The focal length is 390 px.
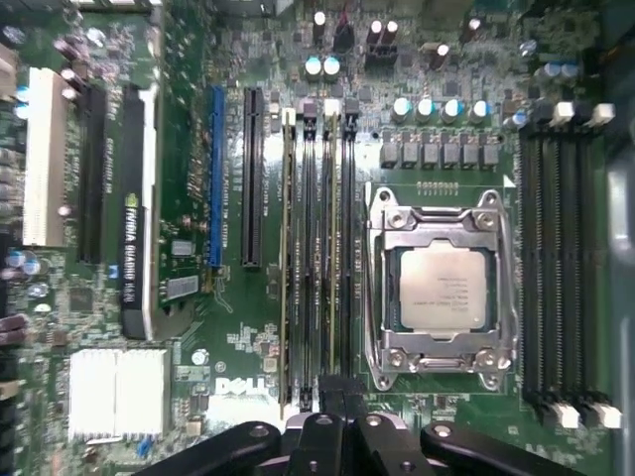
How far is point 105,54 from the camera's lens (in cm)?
20.4

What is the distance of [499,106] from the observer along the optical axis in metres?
0.21

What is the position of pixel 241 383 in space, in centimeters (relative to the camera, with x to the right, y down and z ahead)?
(-3.8, 7.0, 19.8)

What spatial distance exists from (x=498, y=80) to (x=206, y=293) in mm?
189

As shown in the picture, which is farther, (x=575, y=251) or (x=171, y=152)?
(x=575, y=251)

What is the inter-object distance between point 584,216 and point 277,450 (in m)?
0.19

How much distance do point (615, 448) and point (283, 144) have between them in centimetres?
23.1

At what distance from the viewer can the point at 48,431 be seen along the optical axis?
0.20 m

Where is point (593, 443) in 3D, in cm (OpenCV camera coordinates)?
(14.3, 10.3, 20.1)

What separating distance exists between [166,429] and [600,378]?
222 mm

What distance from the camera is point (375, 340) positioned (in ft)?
0.65

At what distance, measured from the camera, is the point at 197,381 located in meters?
0.20

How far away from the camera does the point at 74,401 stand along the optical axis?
0.608 ft

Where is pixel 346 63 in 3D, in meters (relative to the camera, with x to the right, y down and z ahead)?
(0.016, -0.095, 0.207)

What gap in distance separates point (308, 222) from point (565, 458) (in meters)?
0.18

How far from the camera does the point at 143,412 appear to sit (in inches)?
7.41

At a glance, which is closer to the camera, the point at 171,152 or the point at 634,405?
the point at 171,152

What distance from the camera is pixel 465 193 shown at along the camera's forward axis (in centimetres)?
20.5

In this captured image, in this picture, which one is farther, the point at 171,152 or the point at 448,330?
the point at 448,330

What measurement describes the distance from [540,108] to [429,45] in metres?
0.07

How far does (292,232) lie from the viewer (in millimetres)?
200
